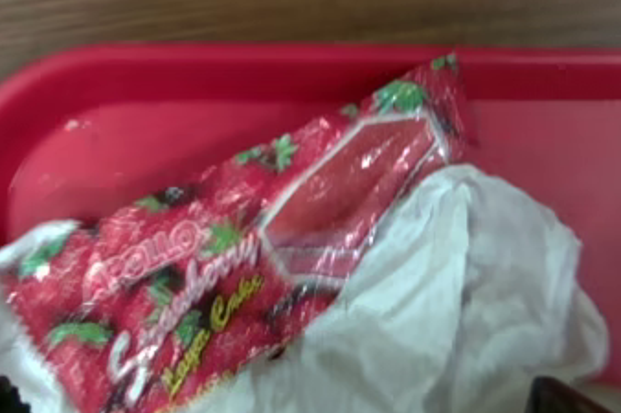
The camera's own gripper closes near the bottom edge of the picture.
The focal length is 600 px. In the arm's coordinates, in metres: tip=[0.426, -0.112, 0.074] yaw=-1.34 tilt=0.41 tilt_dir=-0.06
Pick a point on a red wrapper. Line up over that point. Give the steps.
Red wrapper: pixel (179, 289)
Going straight down, the gripper lands at: (242, 304)
Offset right in the picture ≈ -0.018 m
Offset up in the picture ≈ 0.004 m
Picture right, in the arm's axes = (cos(yaw), sin(yaw)) = (cos(-1.34), sin(-1.34)) = (0.229, -0.973)
Picture up, in the arm's axes = (-sin(yaw), cos(yaw)) = (0.973, 0.229)
Move = offset right * picture right + offset up * picture up = -0.018 * (0.229, -0.973) + 0.004 * (0.973, 0.229) = (0.000, 0.018) m
Goal = tip + move = (0.426, -0.112) + (0.000, 0.018) = (0.426, -0.094) m
Length of the move = sqrt(0.000^2 + 0.018^2) = 0.018 m
Lined up to begin with (within 0.02 m)? 0.018 < 0.02, so yes
